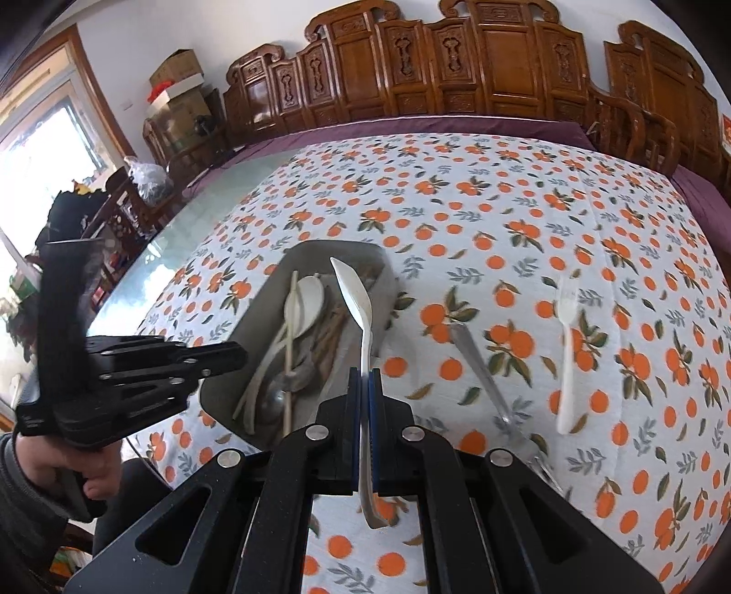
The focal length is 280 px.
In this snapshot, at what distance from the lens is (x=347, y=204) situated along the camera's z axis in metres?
0.44

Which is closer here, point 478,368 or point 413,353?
point 478,368

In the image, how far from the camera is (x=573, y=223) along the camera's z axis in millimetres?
290

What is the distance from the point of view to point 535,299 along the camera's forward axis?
9.63 inches

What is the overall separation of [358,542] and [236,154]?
1925 mm

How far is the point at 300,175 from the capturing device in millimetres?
582

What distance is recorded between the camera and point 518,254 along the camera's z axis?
0.28 meters

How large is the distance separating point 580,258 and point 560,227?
0.06 meters

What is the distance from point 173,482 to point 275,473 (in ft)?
0.95

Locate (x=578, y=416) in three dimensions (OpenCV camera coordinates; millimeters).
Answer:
(175, 88, 168)

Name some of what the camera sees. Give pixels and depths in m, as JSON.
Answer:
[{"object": "plastic fork", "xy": [566, 347], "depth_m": 0.204}, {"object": "white plastic spoon", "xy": [354, 292], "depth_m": 0.159}]

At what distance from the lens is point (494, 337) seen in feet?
0.77

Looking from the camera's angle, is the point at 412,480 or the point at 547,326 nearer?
the point at 412,480

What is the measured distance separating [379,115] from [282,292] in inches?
48.79

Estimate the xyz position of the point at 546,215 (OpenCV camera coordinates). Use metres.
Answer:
(0.248, -0.126, 0.310)

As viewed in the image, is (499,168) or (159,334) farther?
(499,168)

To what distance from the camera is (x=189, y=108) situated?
1.27m

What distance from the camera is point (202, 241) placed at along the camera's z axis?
0.53 meters
